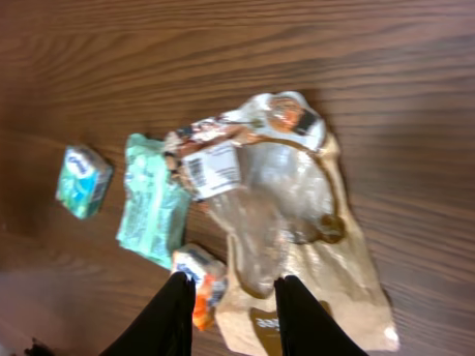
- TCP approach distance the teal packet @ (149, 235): 20 cm.
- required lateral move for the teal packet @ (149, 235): Left.
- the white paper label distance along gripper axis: 18 cm.
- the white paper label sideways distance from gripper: Left by 3 cm.
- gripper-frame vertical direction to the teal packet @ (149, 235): Down.
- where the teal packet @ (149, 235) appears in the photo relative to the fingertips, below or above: Above.
